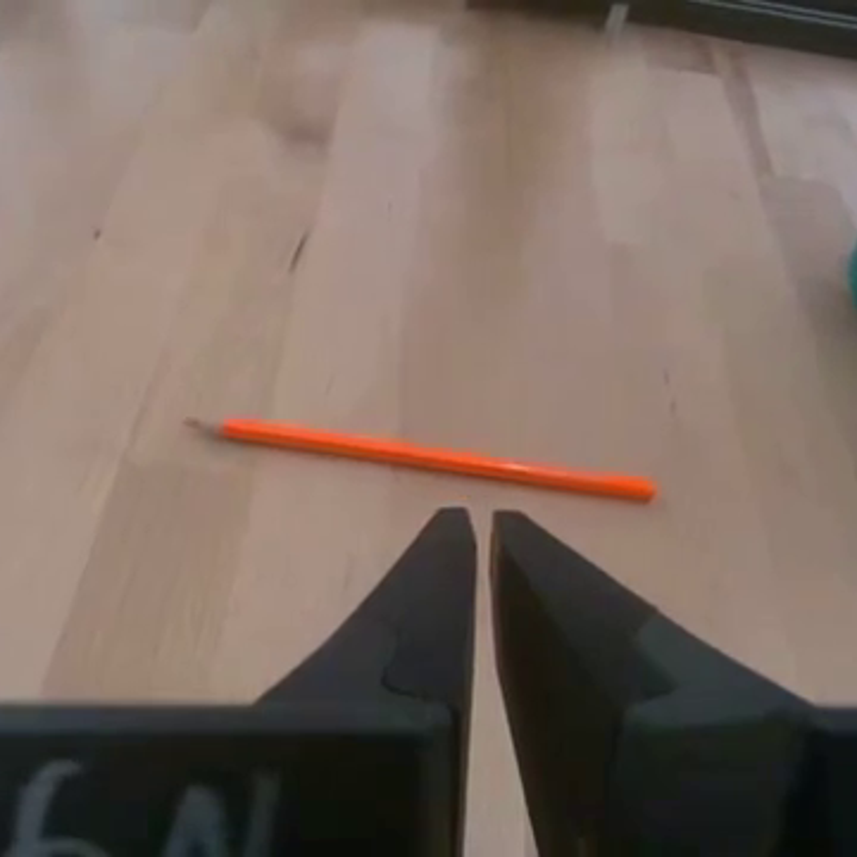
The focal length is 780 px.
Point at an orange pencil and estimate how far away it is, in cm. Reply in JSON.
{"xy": [427, 458], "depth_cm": 28.5}
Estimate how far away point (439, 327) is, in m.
0.33
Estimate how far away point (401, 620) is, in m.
0.07
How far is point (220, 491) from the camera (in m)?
0.27
